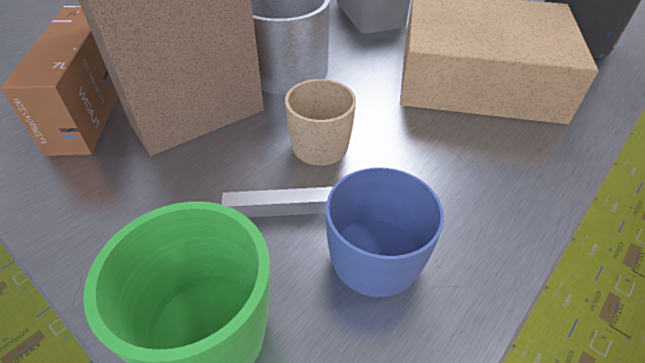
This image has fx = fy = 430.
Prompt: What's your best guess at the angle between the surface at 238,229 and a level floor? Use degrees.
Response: roughly 85°

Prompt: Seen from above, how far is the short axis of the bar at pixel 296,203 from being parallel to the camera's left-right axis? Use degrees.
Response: roughly 85°

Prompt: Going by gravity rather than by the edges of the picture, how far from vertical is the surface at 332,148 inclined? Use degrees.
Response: roughly 5°

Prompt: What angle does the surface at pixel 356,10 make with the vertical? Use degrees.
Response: roughly 0°

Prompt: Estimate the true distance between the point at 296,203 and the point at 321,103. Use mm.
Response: roughly 88 millimetres

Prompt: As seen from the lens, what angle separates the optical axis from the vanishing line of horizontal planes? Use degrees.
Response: roughly 47°

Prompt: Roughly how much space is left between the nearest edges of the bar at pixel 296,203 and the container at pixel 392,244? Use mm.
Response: roughly 10 millimetres

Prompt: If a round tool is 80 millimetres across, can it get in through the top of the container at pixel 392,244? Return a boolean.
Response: false

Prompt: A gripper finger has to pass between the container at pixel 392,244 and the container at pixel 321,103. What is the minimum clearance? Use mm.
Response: roughly 48 millimetres

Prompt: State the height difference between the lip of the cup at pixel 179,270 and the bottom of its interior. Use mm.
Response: roughly 55 millimetres

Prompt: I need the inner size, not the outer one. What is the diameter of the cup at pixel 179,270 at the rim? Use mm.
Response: roughly 64 millimetres

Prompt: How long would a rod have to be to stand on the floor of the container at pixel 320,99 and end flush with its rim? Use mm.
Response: roughly 38 millimetres

